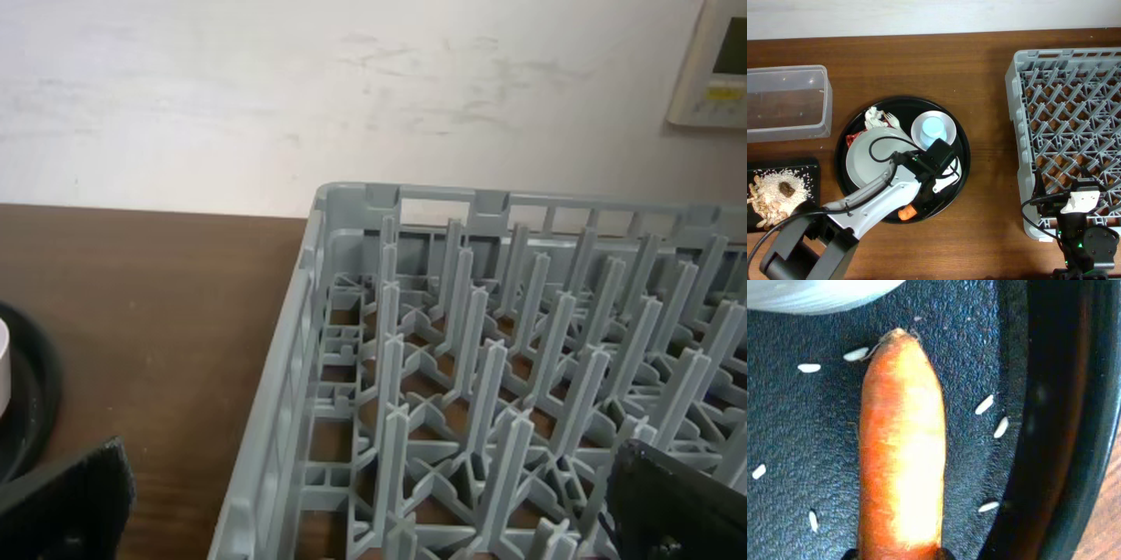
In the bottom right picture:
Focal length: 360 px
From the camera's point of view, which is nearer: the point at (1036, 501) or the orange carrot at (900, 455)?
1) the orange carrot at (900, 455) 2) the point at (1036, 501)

1

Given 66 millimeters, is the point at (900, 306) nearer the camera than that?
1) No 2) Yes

1

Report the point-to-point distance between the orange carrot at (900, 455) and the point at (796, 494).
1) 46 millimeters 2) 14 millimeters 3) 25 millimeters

1

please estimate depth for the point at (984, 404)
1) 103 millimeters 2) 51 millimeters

1

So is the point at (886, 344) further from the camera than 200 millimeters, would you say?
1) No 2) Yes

1

